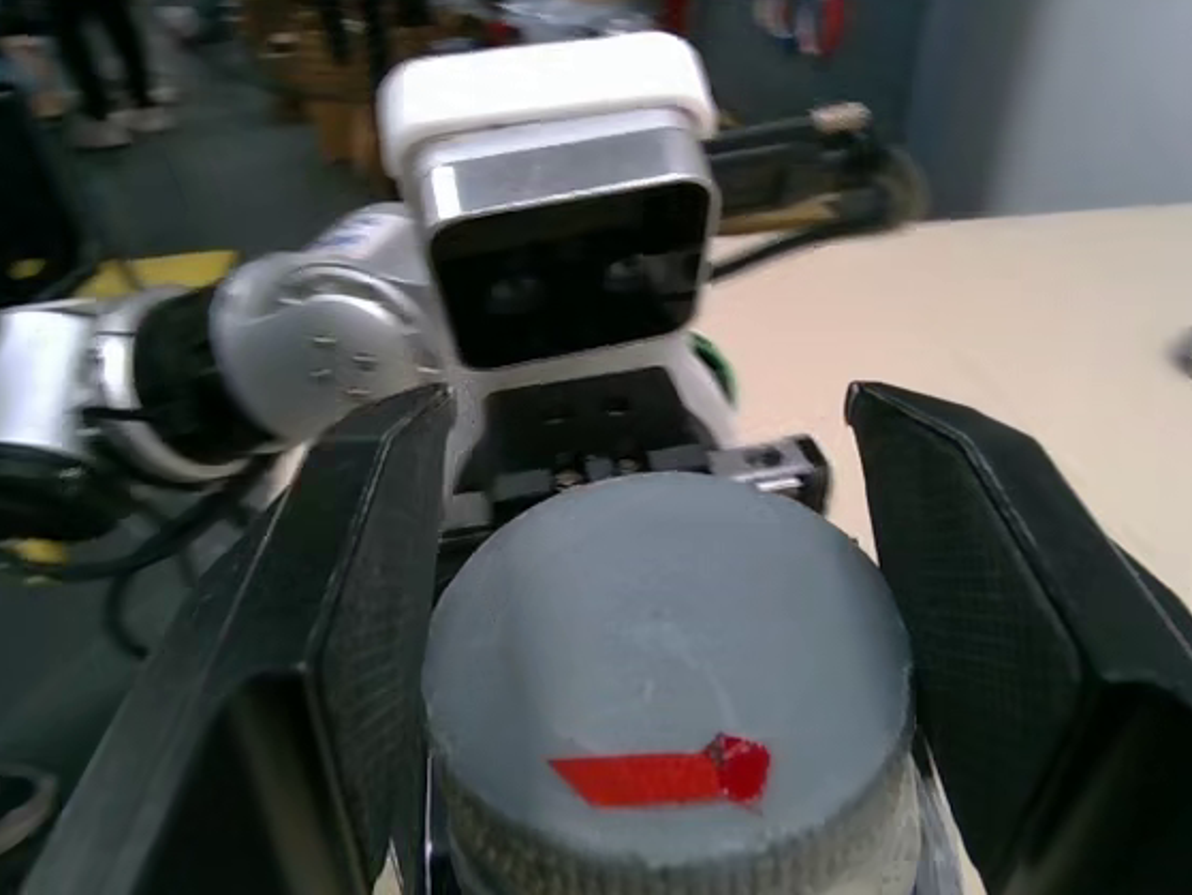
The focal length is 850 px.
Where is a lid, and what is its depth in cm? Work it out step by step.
Location: (671, 693)
Opposite edges: (424, 684), (911, 684)
Span in pixels = 911 − 424 = 487 px
Actual span ≈ 4.5 cm
Depth = focal length × actual span / span in pixels = 850 × 4.5 / 487 = 7.9 cm
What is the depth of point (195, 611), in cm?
6.1
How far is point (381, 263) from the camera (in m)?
0.229
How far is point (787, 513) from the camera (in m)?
0.094
